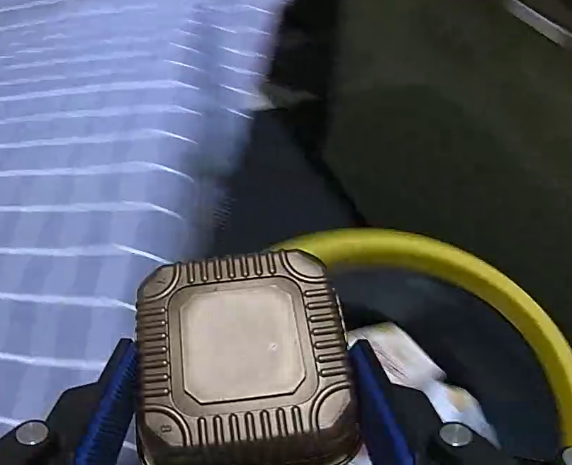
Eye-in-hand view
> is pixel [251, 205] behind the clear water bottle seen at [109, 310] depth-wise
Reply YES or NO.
not in frame
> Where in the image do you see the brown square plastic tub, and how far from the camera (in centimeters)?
[239, 366], 10.6 cm
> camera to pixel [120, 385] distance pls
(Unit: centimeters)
9.3 cm
